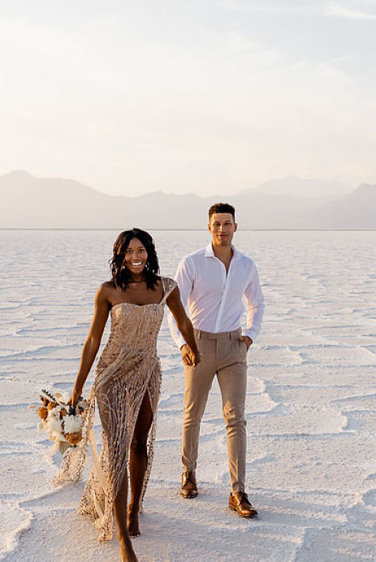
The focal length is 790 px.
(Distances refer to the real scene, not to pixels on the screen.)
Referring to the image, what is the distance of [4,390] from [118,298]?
272 cm

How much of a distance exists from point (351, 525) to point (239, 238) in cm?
4809

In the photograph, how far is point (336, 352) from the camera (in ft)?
22.7

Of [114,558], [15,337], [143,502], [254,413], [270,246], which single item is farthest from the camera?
[270,246]

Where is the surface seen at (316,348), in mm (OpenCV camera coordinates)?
(1142, 601, 7102)

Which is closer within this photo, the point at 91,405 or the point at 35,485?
the point at 91,405

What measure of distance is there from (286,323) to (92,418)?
5.70 metres

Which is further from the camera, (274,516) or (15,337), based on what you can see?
(15,337)

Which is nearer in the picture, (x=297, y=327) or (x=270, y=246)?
(x=297, y=327)

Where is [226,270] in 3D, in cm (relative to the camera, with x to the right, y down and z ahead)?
(16, -4, 334)

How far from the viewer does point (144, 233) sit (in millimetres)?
2934

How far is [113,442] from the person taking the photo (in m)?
2.93

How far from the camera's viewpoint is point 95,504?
10.1 ft

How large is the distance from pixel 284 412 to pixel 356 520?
169cm

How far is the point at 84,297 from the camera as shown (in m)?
11.0

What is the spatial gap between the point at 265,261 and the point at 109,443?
1789 cm

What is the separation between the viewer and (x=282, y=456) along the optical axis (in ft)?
13.2

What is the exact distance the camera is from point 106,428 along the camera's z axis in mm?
2935

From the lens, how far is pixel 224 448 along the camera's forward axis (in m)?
4.18

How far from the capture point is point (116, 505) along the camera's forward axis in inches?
113

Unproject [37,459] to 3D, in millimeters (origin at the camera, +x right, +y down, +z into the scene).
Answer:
(-747, 889, 3932)

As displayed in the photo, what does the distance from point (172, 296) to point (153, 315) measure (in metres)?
0.17

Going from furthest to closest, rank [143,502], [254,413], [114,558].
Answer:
[254,413] → [143,502] → [114,558]
